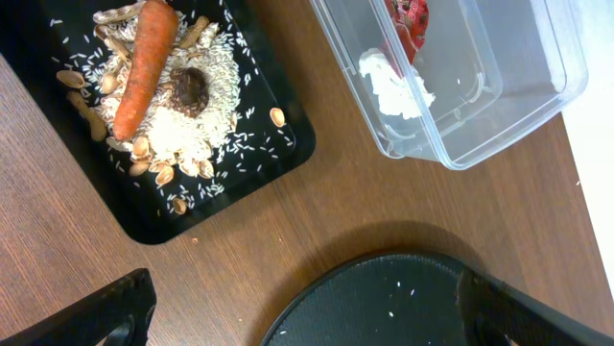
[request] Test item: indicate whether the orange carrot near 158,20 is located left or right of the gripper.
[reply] left
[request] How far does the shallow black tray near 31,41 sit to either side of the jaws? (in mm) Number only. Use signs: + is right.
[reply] -233
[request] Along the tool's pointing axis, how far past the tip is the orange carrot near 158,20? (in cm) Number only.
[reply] 21.8
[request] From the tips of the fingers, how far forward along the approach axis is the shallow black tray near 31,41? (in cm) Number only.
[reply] 21.1
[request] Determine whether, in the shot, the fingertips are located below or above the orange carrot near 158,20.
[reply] below
